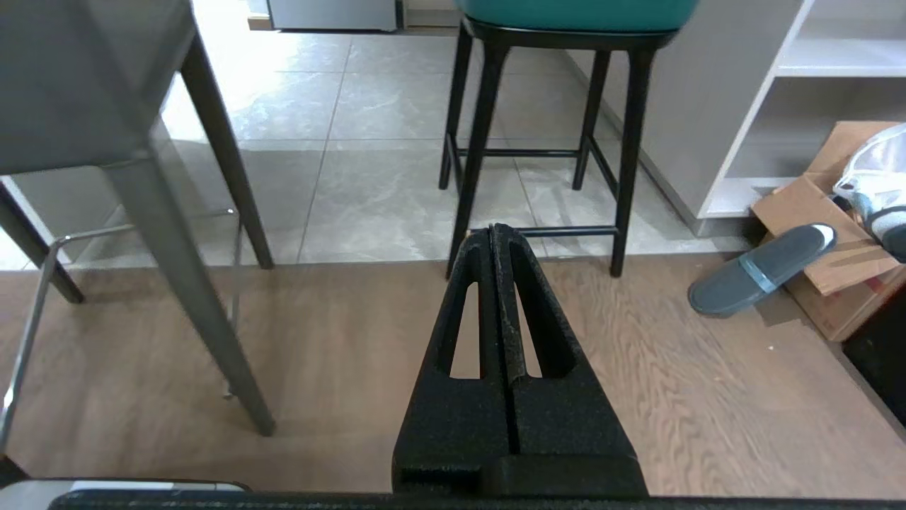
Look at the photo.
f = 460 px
If a crop mistakenly cut the grey slipper out of the photo, which half was kept, right or left?
[A] right
[B] left
Answer: B
If someone looks at this photo as it is, which side, left or right, should they search for the grey slipper?
[A] left
[B] right
Answer: B
